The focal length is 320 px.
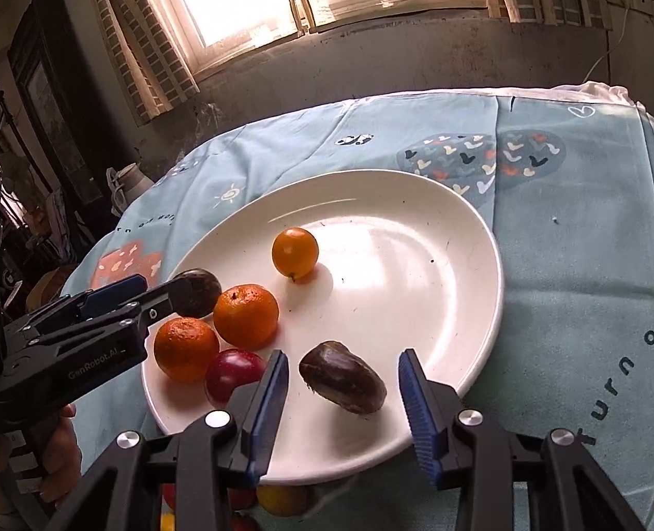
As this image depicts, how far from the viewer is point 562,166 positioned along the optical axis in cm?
21.5

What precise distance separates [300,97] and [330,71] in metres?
0.144

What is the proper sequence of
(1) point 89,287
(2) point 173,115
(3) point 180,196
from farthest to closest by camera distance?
(2) point 173,115, (3) point 180,196, (1) point 89,287

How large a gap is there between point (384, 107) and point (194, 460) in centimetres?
49.8

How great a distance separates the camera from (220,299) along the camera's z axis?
0.665 feet

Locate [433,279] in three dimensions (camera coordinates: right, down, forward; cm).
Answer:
(6.9, 0.9, 20.0)

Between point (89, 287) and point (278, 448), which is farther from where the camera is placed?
point (89, 287)

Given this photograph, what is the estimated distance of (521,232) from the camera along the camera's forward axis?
194 millimetres

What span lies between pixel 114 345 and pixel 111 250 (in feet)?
1.194

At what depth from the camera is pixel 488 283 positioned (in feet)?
0.509

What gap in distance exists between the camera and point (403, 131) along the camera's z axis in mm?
372

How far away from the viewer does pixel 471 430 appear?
0.065 meters

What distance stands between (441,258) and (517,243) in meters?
0.056

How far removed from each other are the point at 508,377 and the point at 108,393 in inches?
12.52

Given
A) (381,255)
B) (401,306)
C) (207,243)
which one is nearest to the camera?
(401,306)

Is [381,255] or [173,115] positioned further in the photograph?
[173,115]

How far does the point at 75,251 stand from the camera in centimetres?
148.8

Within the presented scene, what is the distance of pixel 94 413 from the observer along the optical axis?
216mm

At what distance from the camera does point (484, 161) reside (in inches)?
9.81

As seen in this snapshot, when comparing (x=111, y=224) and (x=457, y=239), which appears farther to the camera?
(x=111, y=224)

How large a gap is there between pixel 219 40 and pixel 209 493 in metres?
1.281

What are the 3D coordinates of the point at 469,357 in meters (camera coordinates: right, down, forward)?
(0.064, 0.041, 0.131)

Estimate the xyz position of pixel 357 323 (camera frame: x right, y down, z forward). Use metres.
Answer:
(0.019, 0.036, 0.198)
